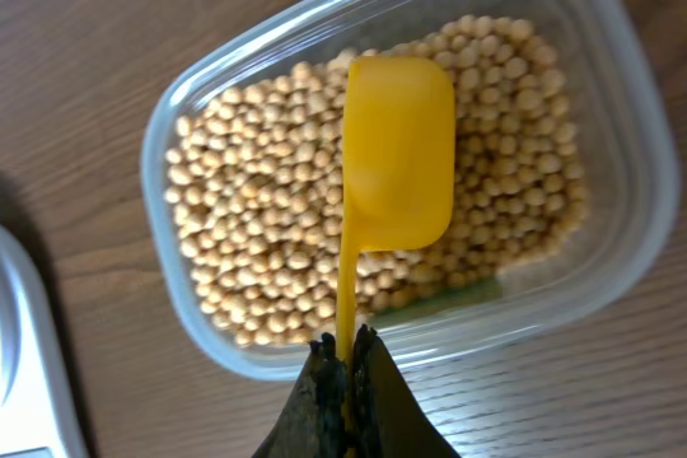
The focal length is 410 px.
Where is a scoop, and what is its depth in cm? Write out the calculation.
Pixel: (400, 99)
Edges: (344, 209), (450, 213)
Size in the image = √((450 - 344)² + (213 - 209)²) = 106 px
Physical size ≈ 3.0 cm
Distance from the camera = focal length × physical size / size in the image = 410 × 3.0 / 106 = 11.6 cm
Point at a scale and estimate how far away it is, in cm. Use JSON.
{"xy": [6, 417], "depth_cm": 25.0}
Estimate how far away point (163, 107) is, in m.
0.148
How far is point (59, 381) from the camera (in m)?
0.250
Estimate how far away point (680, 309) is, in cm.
16.4
